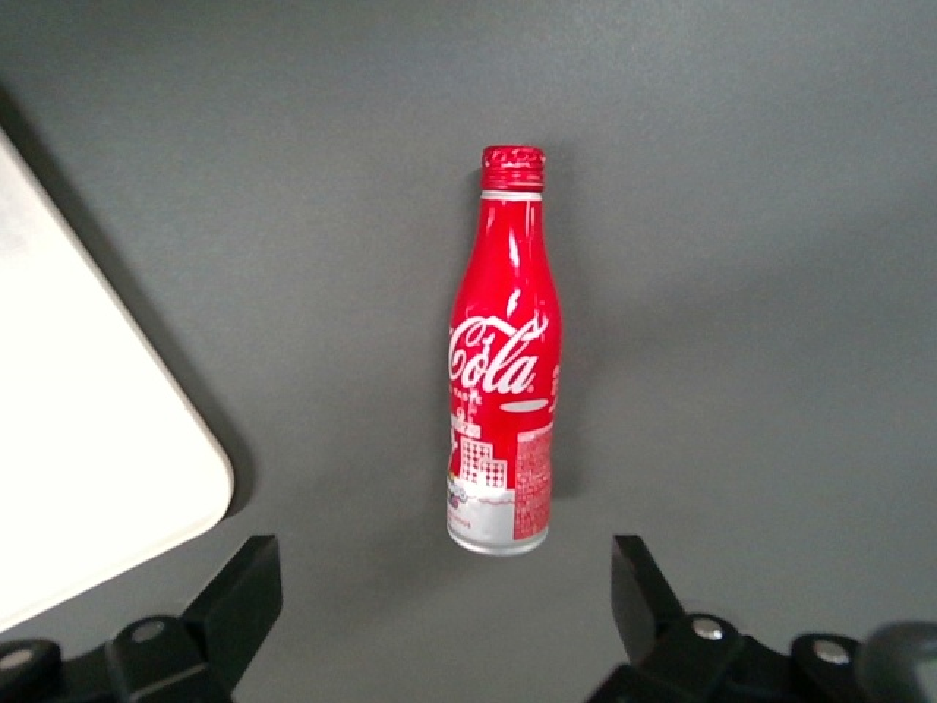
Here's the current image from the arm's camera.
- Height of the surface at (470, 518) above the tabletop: 2 inches
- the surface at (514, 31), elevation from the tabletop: 0 inches
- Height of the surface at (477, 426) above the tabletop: 2 inches
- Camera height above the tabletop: 11 inches
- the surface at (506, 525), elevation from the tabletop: 2 inches
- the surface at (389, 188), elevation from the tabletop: 0 inches
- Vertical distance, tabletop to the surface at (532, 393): 2 inches
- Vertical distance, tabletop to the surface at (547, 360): 2 inches
